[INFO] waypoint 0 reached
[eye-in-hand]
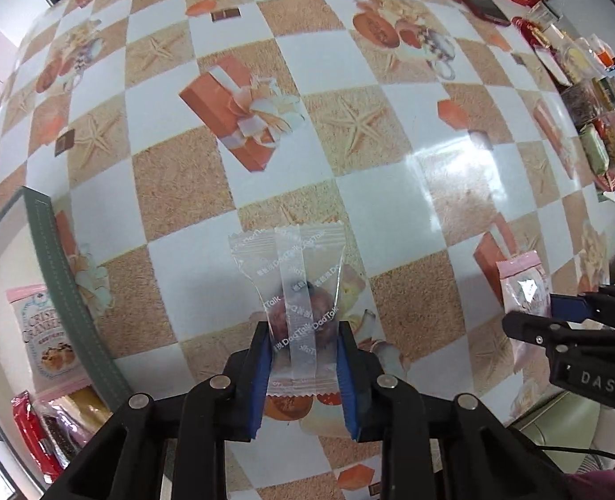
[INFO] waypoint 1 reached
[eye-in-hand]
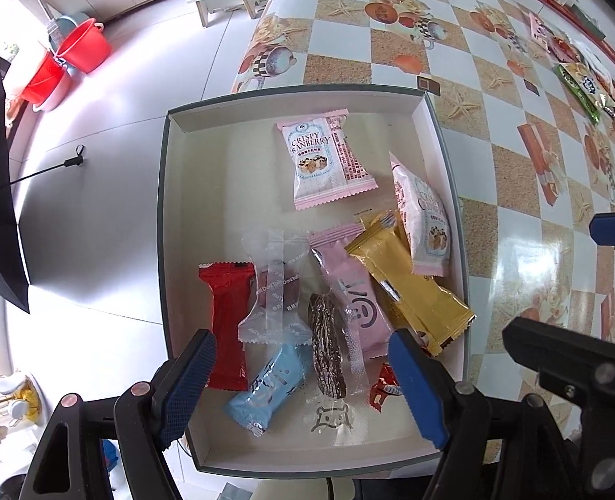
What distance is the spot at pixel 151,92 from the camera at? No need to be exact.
907 mm
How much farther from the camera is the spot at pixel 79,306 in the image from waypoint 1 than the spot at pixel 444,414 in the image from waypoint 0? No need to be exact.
770 mm
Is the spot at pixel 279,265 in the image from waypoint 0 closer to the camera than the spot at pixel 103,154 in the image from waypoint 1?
yes
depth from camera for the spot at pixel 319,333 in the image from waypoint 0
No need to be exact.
106 mm
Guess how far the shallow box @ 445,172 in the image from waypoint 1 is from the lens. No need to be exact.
179 mm
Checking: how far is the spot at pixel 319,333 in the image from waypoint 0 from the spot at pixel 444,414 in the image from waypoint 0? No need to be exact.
58 mm
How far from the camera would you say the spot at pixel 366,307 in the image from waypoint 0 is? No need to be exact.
175 mm
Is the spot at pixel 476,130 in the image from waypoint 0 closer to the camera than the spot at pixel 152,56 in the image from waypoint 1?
yes
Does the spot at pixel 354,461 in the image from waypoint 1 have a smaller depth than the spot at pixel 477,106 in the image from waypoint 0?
yes
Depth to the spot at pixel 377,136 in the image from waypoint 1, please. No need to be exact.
211 mm
